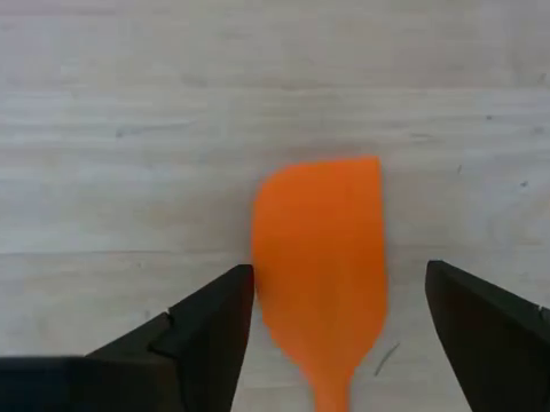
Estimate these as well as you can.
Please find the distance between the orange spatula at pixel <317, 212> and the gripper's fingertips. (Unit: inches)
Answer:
0.8 in
